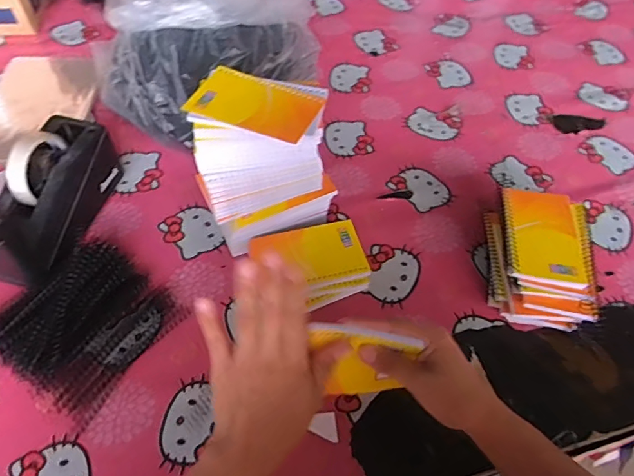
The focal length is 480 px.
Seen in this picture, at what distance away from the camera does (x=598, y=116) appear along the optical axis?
842 mm

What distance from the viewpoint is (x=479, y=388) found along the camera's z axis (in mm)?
404

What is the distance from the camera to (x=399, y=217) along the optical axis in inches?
26.15

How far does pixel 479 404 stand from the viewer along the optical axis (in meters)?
0.40

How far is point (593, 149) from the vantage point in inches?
30.65

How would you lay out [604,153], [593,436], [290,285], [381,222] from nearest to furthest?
[290,285] → [593,436] → [381,222] → [604,153]

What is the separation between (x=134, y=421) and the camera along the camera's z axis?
1.590 feet

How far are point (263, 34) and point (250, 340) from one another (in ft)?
1.51

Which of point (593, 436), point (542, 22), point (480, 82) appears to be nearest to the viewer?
point (593, 436)

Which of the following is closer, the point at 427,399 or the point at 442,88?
the point at 427,399

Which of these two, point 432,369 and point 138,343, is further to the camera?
point 138,343

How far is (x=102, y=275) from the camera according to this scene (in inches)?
21.62

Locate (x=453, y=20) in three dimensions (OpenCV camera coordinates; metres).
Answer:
(0.281, -0.444, 0.976)

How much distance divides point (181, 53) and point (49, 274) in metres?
0.32

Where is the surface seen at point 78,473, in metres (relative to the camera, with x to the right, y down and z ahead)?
(-0.228, 0.225, 0.456)

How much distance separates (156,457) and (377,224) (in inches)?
15.06

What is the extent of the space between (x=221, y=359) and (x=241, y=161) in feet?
0.72

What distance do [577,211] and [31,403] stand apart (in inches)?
26.15

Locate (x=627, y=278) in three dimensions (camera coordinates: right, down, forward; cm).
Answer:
(41.1, 5.4, 63.0)

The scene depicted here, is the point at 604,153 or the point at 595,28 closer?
the point at 604,153

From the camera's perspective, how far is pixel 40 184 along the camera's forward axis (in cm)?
55.5

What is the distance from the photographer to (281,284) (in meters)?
0.39

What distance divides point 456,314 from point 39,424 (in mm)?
467
